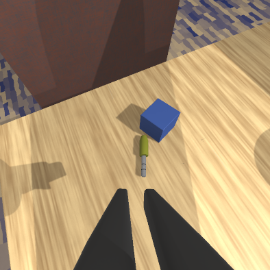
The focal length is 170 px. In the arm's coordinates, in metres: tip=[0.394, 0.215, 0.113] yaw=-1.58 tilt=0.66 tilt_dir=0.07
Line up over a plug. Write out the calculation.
Plug: at (143, 153)
Spot straight below the gripper: (132, 210)
Error right in the image ≈ 0.017 m
Error up in the image ≈ 0.072 m
Image right, in the arm's axes = (cos(yaw), sin(yaw)) = (cos(-1.58), sin(-1.58)) = (-0.009, -1.000)
Image up, in the arm's axes = (-sin(yaw), cos(yaw)) = (1.000, -0.009)
Move = error right × image right + error up × image up = 0.017 × (-0.009, -1.000) + 0.072 × (1.000, -0.009) = (0.072, -0.018) m
Goal = tip + move = (0.394, 0.215) + (0.072, -0.018) = (0.466, 0.197) m
Length of the move = √(0.072² + (-0.018)²) = 0.074 m
Lined up already (within 0.02 m)? 0.074 ≥ 0.02, so no
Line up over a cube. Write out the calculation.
Cube: at (158, 120)
Spot straight below the gripper: (132, 210)
Error right in the image ≈ 0.037 m
Error up in the image ≈ 0.109 m
Image right, in the arm's axes = (cos(yaw), sin(yaw)) = (cos(-1.58), sin(-1.58)) = (-0.009, -1.000)
Image up, in the arm's axes = (-sin(yaw), cos(yaw)) = (1.000, -0.009)
Move = error right × image right + error up × image up = 0.037 × (-0.009, -1.000) + 0.109 × (1.000, -0.009) = (0.109, -0.038) m
Goal = tip + move = (0.394, 0.215) + (0.109, -0.038) = (0.503, 0.177) m
Length of the move = √(0.109² + (-0.038)²) = 0.115 m
Lined up already (within 0.02 m)? 0.115 ≥ 0.02, so no
